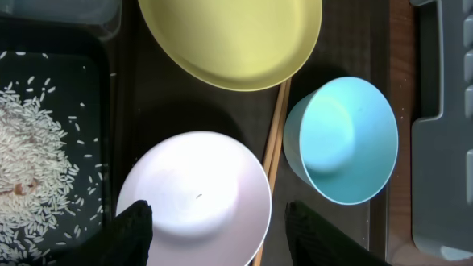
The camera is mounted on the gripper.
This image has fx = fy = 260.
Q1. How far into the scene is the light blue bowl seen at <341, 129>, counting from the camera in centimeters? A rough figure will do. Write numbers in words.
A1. thirty centimetres

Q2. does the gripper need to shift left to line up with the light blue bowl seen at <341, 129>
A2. no

